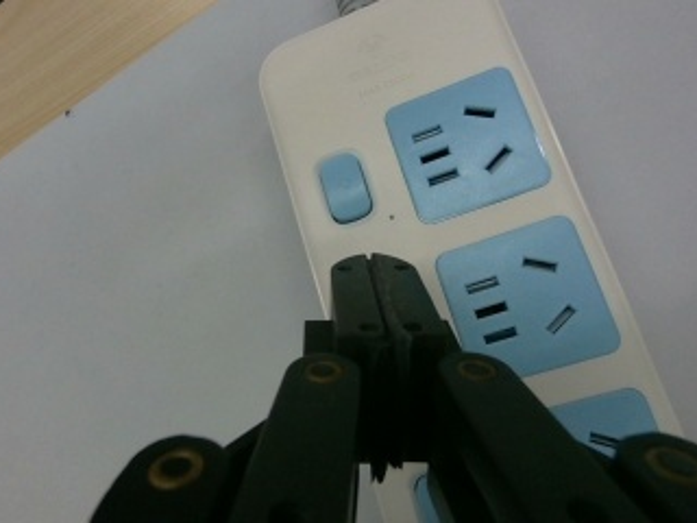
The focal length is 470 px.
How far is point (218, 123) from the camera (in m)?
0.17
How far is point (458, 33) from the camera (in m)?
0.13
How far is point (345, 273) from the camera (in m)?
0.10
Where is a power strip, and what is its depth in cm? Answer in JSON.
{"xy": [428, 173], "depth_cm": 12.3}
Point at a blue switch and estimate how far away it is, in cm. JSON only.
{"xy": [343, 177], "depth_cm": 12.7}
